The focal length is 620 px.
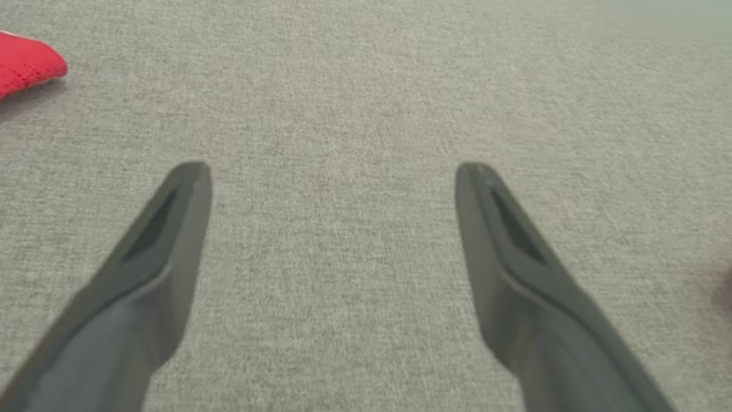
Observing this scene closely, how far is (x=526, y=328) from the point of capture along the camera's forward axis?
8.0 cm

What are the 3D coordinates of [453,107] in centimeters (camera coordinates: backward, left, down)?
(-27.8, -4.0, -4.6)

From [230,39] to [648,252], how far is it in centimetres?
19.8

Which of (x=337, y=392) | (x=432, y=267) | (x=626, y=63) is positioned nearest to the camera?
(x=337, y=392)

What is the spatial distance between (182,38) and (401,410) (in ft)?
0.61

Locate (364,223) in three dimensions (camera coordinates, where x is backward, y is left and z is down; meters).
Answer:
(-0.214, 0.000, 0.006)

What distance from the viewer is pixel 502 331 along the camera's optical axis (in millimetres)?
85

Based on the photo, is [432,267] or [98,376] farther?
[432,267]

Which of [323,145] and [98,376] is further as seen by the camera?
[323,145]

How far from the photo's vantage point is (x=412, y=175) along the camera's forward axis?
0.782 ft

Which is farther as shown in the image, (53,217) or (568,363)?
(53,217)

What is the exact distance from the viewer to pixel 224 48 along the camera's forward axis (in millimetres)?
268

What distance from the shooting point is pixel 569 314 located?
77 mm

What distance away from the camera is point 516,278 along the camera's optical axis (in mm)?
80

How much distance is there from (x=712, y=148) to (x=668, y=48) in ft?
0.40

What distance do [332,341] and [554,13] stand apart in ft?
1.04

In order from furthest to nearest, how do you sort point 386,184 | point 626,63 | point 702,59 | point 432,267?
point 702,59 → point 626,63 → point 386,184 → point 432,267

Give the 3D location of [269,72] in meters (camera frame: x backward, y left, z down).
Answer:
(-0.263, 0.042, -0.060)

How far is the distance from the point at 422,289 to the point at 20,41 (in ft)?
0.56

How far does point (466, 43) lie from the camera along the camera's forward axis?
1.085 feet

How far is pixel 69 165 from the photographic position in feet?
0.65

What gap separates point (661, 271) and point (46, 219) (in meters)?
0.22

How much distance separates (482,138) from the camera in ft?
0.87
